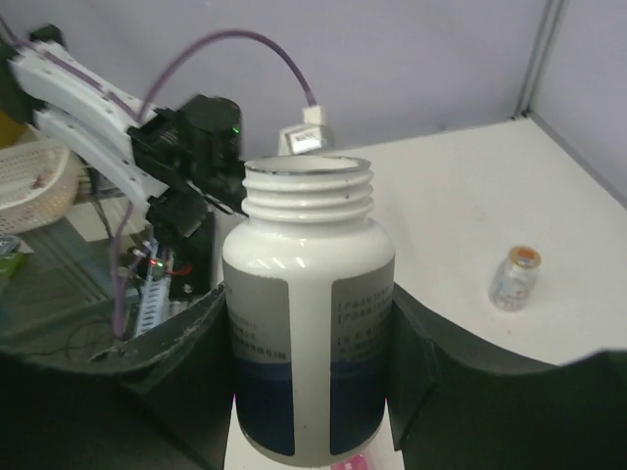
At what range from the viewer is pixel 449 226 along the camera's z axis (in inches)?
25.98

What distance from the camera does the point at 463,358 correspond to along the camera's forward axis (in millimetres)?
70

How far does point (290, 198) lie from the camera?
0.091m

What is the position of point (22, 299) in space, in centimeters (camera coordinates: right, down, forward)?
(-77.9, 16.3, 100.3)

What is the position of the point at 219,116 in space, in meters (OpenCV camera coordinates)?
(-0.099, -0.126, 0.395)

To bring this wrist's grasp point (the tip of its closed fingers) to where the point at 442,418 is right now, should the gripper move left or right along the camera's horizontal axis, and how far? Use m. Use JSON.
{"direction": "right", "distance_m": 0.026}

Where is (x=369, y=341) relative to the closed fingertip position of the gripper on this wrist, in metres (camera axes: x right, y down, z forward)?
(0.016, 0.010, -0.046)

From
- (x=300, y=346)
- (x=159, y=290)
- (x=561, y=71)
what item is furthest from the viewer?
(x=561, y=71)

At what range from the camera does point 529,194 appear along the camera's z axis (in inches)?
27.26

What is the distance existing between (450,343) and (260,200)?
55 millimetres

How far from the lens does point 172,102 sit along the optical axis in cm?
79.8

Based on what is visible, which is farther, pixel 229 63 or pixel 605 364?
pixel 229 63

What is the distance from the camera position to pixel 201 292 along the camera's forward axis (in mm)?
619

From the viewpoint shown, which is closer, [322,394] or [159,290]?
[322,394]

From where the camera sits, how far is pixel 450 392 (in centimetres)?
6.9

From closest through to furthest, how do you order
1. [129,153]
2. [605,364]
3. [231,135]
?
1. [605,364]
2. [231,135]
3. [129,153]

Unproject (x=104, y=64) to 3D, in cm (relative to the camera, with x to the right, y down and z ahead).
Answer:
(-40.6, -33.5, 72.7)

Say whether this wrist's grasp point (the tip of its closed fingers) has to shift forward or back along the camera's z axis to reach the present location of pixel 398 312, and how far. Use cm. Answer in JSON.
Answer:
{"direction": "back", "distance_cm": 4.1}

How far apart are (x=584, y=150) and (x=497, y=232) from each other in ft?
0.983

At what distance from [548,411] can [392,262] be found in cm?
6.2

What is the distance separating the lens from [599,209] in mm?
651

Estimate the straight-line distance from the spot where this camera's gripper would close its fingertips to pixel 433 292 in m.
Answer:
0.466

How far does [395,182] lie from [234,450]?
0.537 m

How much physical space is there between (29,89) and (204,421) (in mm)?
566

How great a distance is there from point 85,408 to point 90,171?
0.950m

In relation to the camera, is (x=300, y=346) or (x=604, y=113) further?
(x=604, y=113)

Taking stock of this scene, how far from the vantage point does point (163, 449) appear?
0.073 metres
